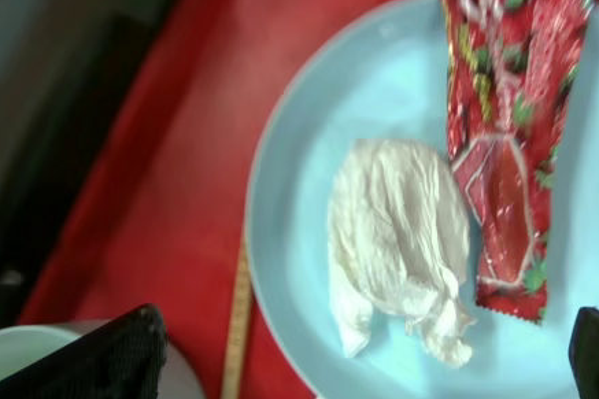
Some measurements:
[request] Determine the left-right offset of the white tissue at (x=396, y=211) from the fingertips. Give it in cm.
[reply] right by 1.1
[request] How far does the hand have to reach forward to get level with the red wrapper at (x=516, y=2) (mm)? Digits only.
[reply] 93
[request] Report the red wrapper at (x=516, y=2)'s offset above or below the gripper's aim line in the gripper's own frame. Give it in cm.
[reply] up by 5.9
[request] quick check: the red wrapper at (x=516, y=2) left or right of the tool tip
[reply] right
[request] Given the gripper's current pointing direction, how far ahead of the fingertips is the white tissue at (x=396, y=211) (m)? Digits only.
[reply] 0.070
